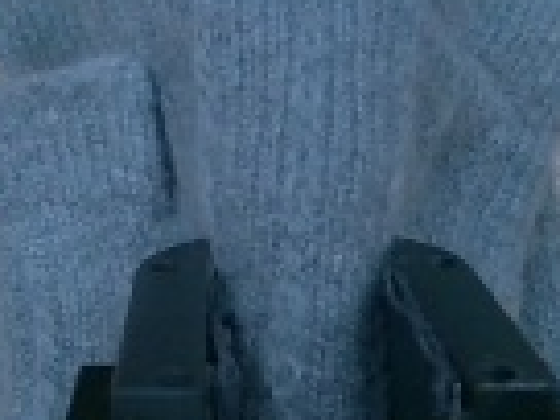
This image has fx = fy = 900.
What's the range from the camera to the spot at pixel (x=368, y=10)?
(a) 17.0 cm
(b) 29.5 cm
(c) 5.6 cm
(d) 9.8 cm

d

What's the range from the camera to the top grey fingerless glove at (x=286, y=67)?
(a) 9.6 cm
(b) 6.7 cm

a

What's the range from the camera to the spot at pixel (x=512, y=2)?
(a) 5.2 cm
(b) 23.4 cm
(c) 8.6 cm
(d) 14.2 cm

d

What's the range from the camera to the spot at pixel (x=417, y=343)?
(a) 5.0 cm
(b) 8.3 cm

b

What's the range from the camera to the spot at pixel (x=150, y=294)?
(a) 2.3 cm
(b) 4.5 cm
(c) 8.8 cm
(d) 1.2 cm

c

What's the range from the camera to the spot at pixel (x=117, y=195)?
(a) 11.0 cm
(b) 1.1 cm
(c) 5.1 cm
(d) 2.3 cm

a

